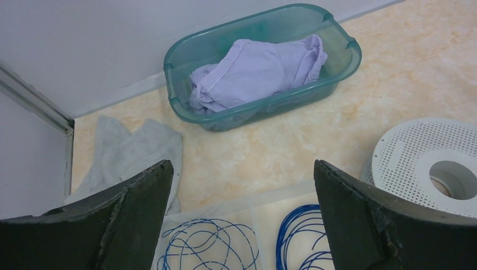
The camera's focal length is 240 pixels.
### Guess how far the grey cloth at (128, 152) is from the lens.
477 millimetres

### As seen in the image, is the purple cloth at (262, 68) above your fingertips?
yes

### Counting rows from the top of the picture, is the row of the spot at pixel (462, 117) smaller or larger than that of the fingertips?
smaller

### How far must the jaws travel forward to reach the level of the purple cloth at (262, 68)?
300 millimetres

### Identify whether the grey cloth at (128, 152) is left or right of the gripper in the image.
left

